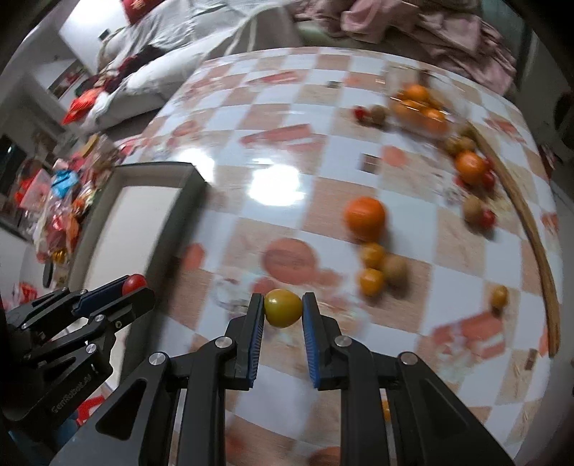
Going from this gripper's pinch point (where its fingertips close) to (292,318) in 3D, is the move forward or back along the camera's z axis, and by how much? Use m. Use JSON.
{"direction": "back", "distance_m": 0.019}

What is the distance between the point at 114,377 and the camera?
0.604 ft

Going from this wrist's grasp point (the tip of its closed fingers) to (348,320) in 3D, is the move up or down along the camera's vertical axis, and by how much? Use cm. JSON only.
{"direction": "down", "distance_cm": 2.6}

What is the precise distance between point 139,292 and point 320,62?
1.478ft

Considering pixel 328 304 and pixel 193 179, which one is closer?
pixel 328 304

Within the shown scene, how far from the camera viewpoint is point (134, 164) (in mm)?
269

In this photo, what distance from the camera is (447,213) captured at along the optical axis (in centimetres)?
17.6

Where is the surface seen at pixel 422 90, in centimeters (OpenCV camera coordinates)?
(18.9, -20.7, 19.6)

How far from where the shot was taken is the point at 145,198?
0.276 metres

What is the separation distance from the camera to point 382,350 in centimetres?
15.4

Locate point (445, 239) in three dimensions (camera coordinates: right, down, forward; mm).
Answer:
(157, -5, 169)

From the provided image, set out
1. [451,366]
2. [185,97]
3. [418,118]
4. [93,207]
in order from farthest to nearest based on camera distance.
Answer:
1. [185,97]
2. [93,207]
3. [418,118]
4. [451,366]

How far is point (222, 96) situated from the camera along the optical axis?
1.073 ft

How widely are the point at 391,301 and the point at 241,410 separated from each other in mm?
168

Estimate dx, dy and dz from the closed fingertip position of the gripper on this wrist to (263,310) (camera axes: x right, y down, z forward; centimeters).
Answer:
(-1.0, -0.4, -2.3)

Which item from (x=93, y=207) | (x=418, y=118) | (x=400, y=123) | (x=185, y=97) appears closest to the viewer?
(x=418, y=118)

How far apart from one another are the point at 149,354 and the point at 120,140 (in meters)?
2.122

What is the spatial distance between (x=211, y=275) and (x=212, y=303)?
1.10 inches

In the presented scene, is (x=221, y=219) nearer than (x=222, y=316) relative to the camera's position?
No

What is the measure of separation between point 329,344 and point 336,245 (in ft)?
0.422

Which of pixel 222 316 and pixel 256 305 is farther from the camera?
pixel 222 316

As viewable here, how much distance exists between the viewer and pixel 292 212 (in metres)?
0.214

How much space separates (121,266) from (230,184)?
0.189 meters

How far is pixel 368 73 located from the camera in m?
0.272

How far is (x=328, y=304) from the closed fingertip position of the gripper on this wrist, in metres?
0.064

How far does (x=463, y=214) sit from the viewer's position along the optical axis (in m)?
0.167

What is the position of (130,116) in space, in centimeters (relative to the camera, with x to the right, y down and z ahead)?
(-133.4, -113.0, 135.9)
